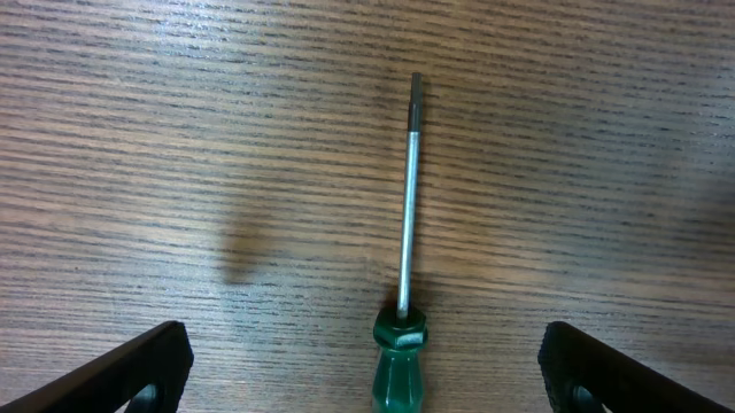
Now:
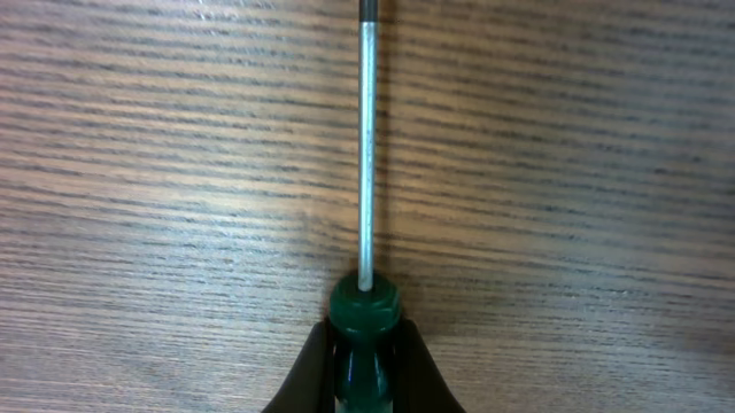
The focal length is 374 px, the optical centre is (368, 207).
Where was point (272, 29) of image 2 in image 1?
[354, 128]
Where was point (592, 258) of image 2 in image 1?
[581, 288]
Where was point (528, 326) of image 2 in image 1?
[535, 344]
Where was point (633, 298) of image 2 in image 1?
[614, 319]
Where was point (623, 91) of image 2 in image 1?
[596, 169]
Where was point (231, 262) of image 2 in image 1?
[302, 297]
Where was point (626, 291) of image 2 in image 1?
[609, 314]
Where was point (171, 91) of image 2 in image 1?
[273, 169]
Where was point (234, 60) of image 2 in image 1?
[324, 148]
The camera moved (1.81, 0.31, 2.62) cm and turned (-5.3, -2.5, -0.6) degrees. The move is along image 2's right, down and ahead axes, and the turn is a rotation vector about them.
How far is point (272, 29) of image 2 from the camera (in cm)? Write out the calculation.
Match in image 1: (354, 128)
Lens distortion: small
Without the rotation = (354, 128) rotated by (5.3, 2.5, 0.6) degrees = (371, 91)
Shift in x = 371 - 272 = 99 px
Pixels from centre = 371 - 368 = 3 px
Depth = (focal length * move right - pixels from centre * move ahead) / shift = (374 * 1.81 - 3 * 2.62) / 99 = (676.94 - 7.86) / 99 = 669.08 / 99 = 6.8 cm
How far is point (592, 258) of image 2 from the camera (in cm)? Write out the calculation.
Match in image 1: (581, 288)
Lens distortion: small
Without the rotation = (581, 288) rotated by (5.3, 2.5, 0.6) degrees = (599, 256)
Shift in x = 599 - 592 = 7 px, too small to triangulate
Depth ~ 8.6 cm
